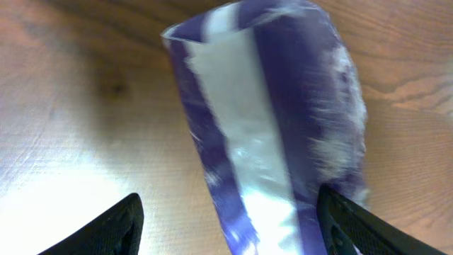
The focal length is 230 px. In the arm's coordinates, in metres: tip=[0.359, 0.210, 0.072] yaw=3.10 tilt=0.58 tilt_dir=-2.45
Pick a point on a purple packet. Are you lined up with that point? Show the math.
Purple packet: at (266, 74)
Where the gripper would land: (177, 169)
Gap right in the picture ≈ 0.012 m
Gap up in the picture ≈ 0.056 m
Picture right, in the arm's axes = (cos(yaw), sin(yaw)) = (cos(3.10), sin(3.10)) = (-0.999, 0.042)
Picture up, in the arm's axes = (-sin(yaw), cos(yaw)) = (-0.042, -0.999)
Move = gap right · picture right + gap up · picture up = 0.012 · (-0.999, 0.042) + 0.056 · (-0.042, -0.999) = (-0.014, -0.055) m
Goal = tip + move = (0.359, 0.210) + (-0.014, -0.055) = (0.345, 0.155) m
Length of the move = √((-0.014)² + (-0.055)²) = 0.057 m
Lined up (within 0.02 m)? 0.057 ≥ 0.02, so no
